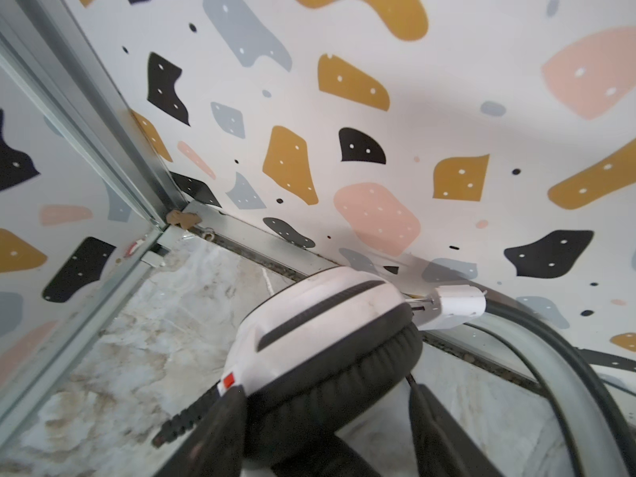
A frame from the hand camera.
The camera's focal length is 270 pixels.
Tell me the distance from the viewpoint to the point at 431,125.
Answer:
It's roughly 12 cm from the lens.
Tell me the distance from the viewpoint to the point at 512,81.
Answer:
It's roughly 9 cm from the lens.
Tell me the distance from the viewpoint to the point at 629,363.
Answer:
It's roughly 17 cm from the lens.
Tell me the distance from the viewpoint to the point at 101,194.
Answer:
It's roughly 24 cm from the lens.
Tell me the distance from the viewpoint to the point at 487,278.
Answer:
It's roughly 17 cm from the lens.
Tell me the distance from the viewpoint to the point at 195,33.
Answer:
It's roughly 13 cm from the lens.
